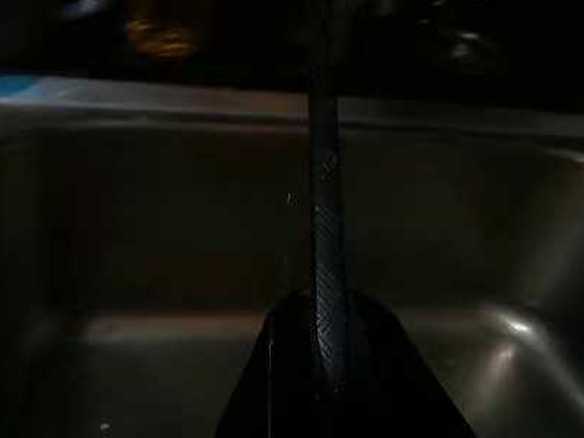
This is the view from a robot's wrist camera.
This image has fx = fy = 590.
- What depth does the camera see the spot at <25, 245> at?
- 360 millimetres.
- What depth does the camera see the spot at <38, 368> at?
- 390 millimetres.
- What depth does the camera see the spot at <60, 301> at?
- 405 millimetres.
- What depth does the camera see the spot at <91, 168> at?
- 368 millimetres.
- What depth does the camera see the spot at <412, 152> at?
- 416 millimetres.
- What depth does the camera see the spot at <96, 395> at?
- 407 millimetres.
